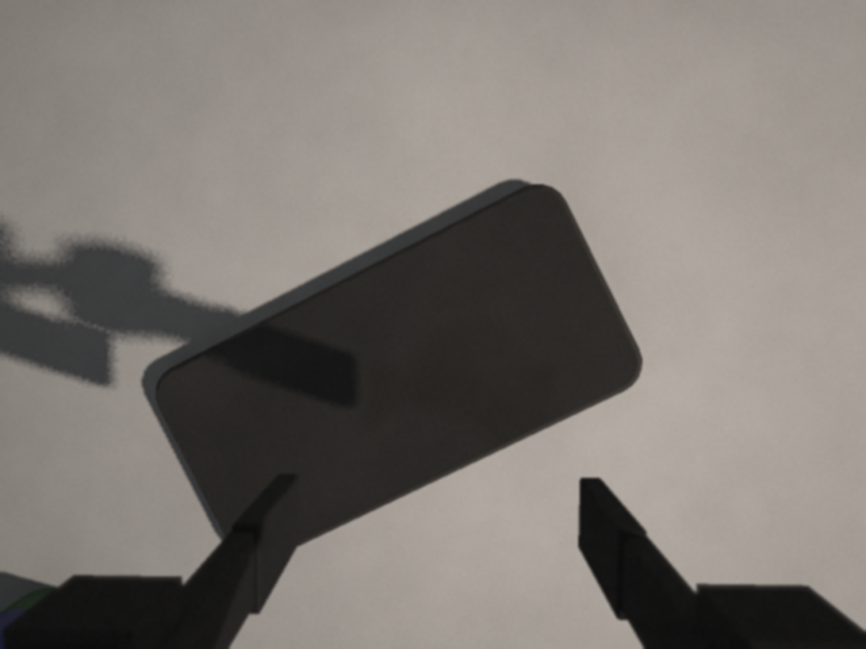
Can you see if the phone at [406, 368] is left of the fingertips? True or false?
true

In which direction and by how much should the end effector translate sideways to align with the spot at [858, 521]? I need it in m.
right by 0.143 metres

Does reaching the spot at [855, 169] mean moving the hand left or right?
right

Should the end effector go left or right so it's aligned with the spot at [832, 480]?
right

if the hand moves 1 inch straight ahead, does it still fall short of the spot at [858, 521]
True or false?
true

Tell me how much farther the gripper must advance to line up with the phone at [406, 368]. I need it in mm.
60 millimetres

